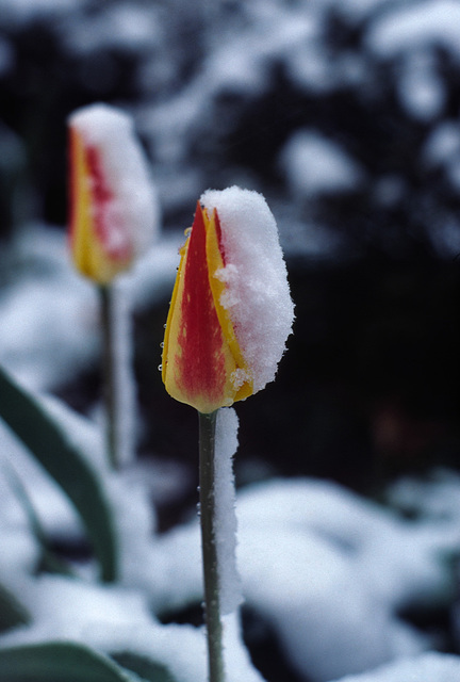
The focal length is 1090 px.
**The red and yellow tulip at 202,326 — depth? In cm, please.**
I'd estimate 26.8 centimetres.

**How far off is the snow-capped tulip at 228,304 from whoever took this picture? In cm, please.**
Approximately 26.5 centimetres.

**Estimate depth: the surface at 227,264. In cm, please.**
Its depth is about 26.5 centimetres.

